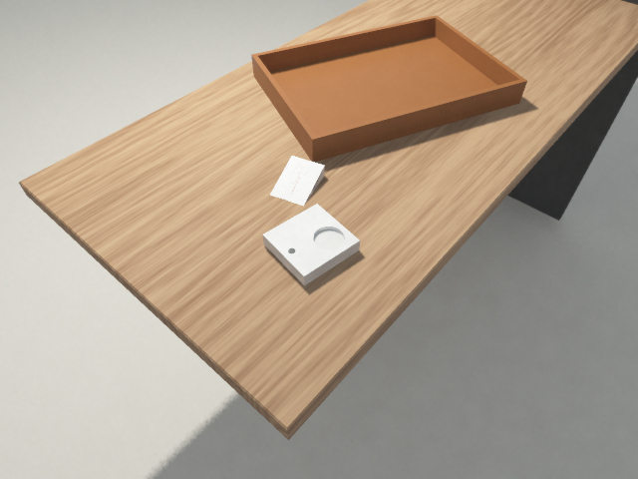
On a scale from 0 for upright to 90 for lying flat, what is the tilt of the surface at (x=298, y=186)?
roughly 75°
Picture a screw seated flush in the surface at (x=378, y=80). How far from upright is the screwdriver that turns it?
roughly 0°
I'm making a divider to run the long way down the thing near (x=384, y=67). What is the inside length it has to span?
roughly 381 millimeters
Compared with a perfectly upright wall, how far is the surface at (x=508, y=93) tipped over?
roughly 0°
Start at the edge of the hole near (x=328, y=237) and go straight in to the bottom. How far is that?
roughly 5 millimeters
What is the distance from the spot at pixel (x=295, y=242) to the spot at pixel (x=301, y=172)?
roughly 143 millimeters
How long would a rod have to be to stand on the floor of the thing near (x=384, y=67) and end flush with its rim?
roughly 35 millimeters
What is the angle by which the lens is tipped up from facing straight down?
roughly 41°
